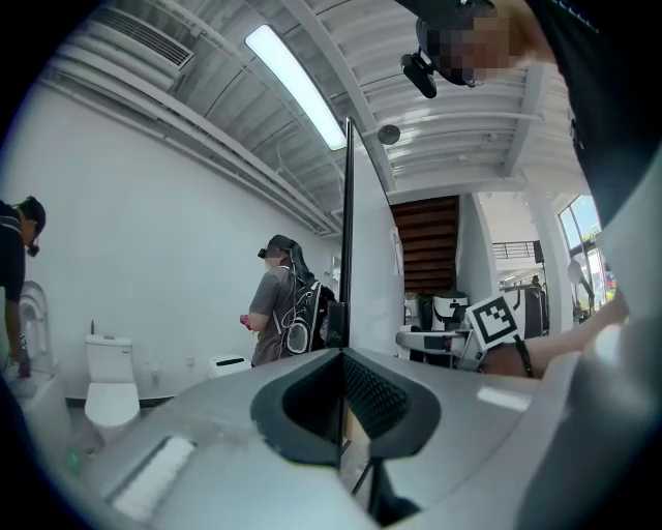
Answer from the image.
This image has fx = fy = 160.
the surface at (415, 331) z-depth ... 9.8 in
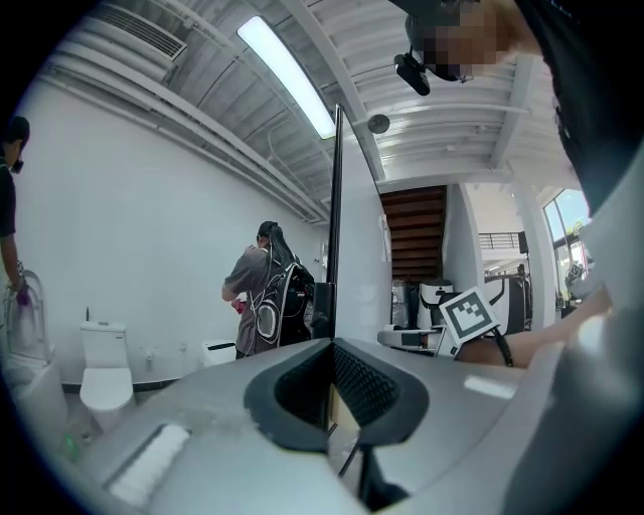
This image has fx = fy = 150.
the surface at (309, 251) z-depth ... 129.6 in
